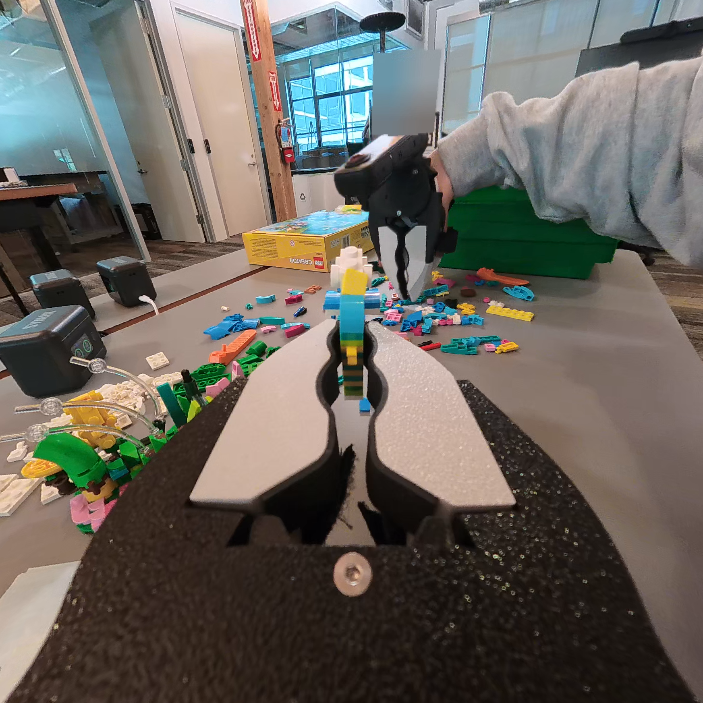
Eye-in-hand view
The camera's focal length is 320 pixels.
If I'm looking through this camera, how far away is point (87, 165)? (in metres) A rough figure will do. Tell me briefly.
Along the camera's viewing axis, point (87, 165) is 3.13 metres out.
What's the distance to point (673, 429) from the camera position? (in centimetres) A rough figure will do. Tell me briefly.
The distance from the camera to point (673, 429) is 22 centimetres.
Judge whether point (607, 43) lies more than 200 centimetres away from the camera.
Yes
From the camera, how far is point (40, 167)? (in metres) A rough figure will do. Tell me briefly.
From the viewpoint of this photo, point (40, 167) is 2.84 metres away.
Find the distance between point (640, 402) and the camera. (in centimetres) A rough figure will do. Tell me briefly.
Relative to the camera, point (640, 402) sits at a depth of 24 centimetres.
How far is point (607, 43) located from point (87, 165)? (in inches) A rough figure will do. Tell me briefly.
The vector from point (607, 43) to point (87, 165) has a length of 289 inches.
